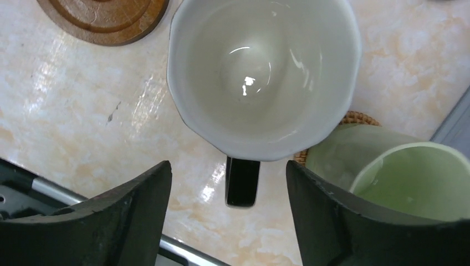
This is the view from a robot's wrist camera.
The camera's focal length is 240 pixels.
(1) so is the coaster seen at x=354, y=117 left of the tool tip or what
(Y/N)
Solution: N
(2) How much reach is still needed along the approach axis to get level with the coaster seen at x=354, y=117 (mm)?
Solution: 76 mm
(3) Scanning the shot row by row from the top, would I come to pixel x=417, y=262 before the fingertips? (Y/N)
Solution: N
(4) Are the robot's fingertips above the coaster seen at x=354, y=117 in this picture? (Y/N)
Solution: N
